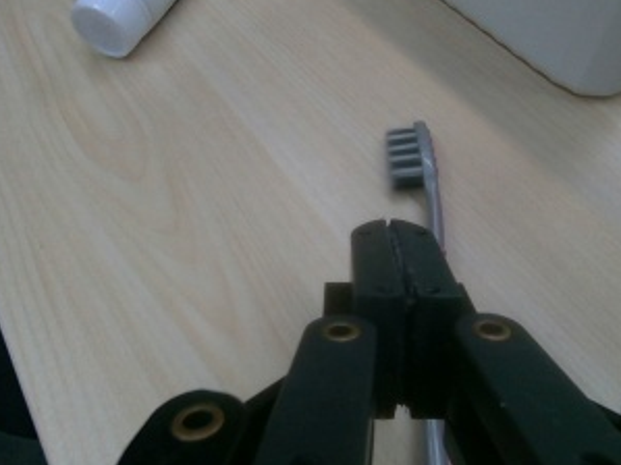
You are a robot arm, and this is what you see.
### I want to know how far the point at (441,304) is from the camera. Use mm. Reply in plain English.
From the viewpoint of this photo, the point at (441,304) is 74 millimetres away.

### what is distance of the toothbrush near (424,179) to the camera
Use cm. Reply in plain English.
The toothbrush near (424,179) appears at a camera distance of 16.2 centimetres.

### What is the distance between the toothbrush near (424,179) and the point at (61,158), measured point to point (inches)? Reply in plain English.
The direct distance between the toothbrush near (424,179) and the point at (61,158) works out to 5.8 inches.

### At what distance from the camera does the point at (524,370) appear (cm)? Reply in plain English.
In camera coordinates, the point at (524,370) has a depth of 5.9 centimetres.

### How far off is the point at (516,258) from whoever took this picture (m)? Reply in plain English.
The range from the camera to the point at (516,258) is 0.152 metres.

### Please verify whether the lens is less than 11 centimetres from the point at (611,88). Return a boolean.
False

